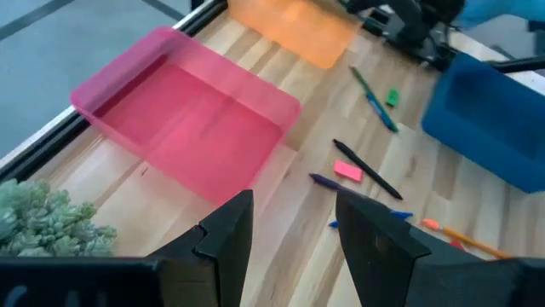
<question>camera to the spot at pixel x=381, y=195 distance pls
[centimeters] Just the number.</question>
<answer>44.3</answer>
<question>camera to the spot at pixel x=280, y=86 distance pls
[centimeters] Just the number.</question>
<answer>50.4</answer>
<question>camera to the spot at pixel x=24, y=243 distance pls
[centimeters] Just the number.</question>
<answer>21.0</answer>
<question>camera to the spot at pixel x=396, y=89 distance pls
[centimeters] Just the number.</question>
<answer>56.3</answer>
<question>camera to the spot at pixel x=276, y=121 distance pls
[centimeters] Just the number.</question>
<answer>46.1</answer>
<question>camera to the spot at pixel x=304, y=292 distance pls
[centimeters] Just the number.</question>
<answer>35.4</answer>
